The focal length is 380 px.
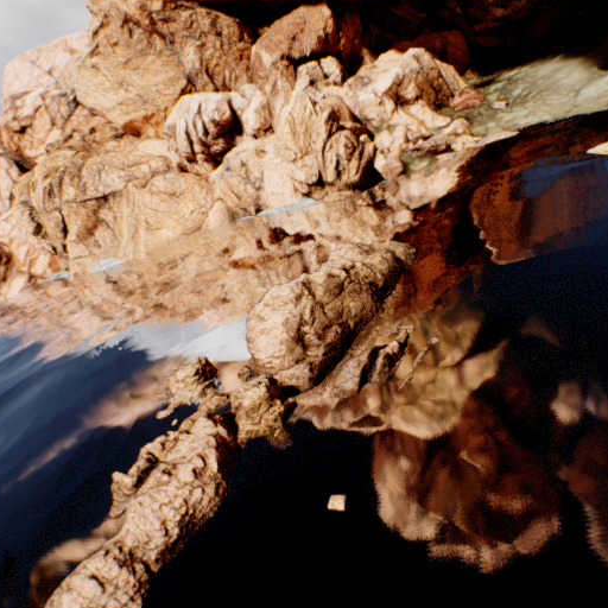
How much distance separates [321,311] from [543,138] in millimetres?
22332

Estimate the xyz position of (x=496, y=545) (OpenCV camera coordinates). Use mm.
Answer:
(3207, 4002, 6346)

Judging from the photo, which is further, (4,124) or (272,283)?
(4,124)

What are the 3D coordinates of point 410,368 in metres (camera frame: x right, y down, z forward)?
(3.02, 1.83, 10.76)

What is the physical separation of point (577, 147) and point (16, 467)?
30.4 m

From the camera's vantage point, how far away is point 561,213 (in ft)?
49.4

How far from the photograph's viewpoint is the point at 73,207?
4926 centimetres

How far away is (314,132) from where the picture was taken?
1174 inches

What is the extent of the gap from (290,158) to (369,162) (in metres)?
7.01

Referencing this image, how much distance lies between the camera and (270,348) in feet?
40.0

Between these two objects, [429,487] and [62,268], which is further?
[62,268]

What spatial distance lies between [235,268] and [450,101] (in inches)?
1067

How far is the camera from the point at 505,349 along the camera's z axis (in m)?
9.96

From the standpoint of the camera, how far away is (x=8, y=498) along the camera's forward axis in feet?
42.7

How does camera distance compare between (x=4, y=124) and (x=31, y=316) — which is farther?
(x=4, y=124)

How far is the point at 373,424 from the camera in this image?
31.3 feet

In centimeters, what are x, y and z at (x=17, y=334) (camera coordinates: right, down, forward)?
(-2533, 265, 3431)

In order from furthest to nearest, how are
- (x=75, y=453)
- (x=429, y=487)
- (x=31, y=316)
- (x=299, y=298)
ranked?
(x=31, y=316), (x=75, y=453), (x=299, y=298), (x=429, y=487)

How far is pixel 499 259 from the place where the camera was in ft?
45.4

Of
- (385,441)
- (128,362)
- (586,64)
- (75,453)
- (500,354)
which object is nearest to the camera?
(385,441)

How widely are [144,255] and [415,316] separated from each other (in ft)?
125

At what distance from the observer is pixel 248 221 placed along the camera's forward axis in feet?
126

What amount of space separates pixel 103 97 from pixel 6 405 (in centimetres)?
4580
